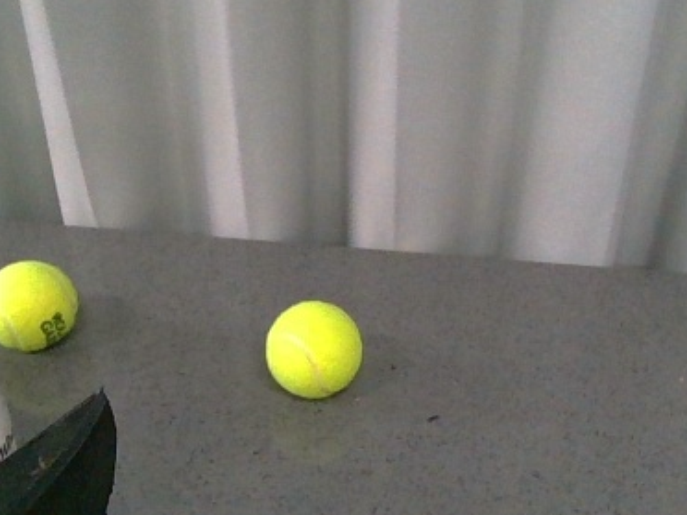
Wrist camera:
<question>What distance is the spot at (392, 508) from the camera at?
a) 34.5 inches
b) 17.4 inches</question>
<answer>b)</answer>
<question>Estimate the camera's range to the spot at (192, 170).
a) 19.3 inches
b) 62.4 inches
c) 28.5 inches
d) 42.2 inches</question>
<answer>c)</answer>
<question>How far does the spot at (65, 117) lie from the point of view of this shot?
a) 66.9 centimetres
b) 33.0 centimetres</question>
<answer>a)</answer>
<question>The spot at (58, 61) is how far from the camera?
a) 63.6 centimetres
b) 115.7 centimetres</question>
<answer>a)</answer>
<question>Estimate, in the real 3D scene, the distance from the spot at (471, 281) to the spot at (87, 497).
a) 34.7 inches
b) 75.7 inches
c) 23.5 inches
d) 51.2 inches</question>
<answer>c)</answer>
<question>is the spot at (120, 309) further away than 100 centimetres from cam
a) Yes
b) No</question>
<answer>b)</answer>
